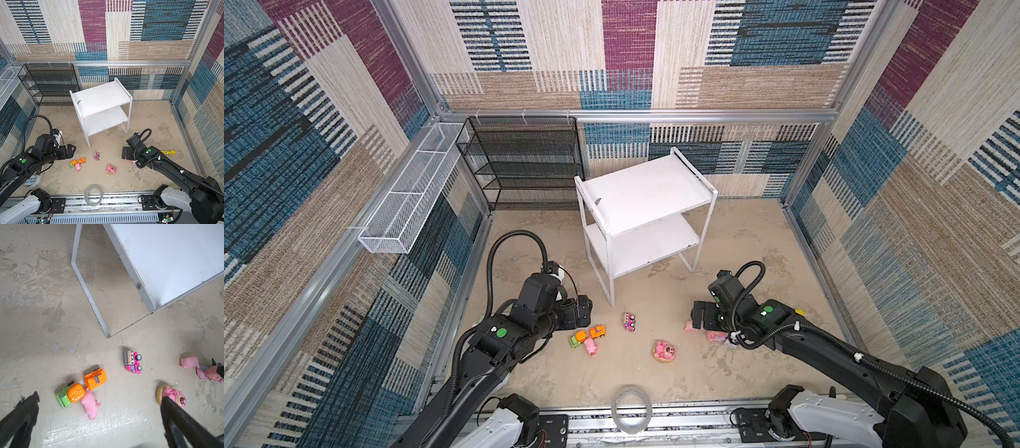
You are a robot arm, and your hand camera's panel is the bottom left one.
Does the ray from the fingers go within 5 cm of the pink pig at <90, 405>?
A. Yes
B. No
B
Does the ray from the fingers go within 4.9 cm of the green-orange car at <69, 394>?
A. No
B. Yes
A
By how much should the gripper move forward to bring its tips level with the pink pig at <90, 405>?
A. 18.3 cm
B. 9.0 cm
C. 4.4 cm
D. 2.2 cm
B
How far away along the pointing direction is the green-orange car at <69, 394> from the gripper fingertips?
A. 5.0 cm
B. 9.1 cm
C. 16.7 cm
B
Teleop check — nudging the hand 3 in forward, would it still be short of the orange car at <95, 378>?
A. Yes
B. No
A
